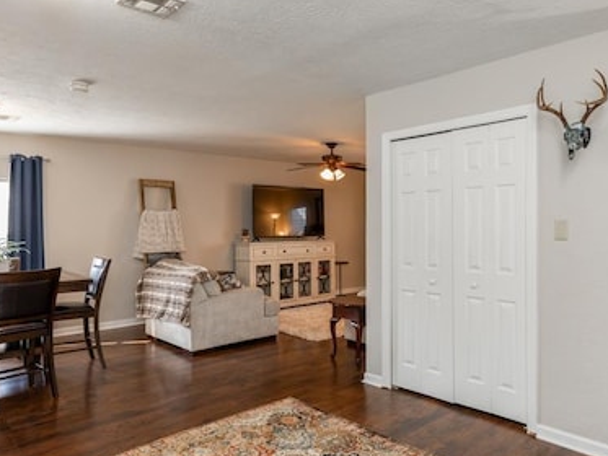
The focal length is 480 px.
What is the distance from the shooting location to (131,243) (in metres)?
6.77

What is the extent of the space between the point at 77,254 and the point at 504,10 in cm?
569

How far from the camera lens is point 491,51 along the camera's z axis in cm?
295

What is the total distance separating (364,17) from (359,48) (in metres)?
0.43

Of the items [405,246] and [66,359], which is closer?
[405,246]

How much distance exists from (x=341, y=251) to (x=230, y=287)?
3.86 metres

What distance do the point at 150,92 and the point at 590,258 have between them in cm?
350

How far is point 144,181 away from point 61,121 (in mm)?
1638

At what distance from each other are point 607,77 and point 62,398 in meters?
4.36

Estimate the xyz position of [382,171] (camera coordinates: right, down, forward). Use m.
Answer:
(0.65, -0.45, 3.87)

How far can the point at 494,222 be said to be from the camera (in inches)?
123

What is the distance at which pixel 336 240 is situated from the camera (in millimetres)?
8954

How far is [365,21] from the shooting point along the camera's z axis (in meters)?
2.62

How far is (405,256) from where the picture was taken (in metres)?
3.73

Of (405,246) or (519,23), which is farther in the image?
(405,246)

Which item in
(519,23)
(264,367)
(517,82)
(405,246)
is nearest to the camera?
(519,23)

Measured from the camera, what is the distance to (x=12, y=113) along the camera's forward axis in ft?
16.2

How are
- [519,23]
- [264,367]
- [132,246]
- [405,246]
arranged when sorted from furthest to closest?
[132,246], [264,367], [405,246], [519,23]

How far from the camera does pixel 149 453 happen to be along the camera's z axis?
2.82 meters

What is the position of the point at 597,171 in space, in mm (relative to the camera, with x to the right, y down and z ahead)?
(1686, -323, 2596)

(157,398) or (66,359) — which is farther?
(66,359)

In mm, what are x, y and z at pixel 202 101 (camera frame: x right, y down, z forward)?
(-860, -1100, 4411)

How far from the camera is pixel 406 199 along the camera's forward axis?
372cm
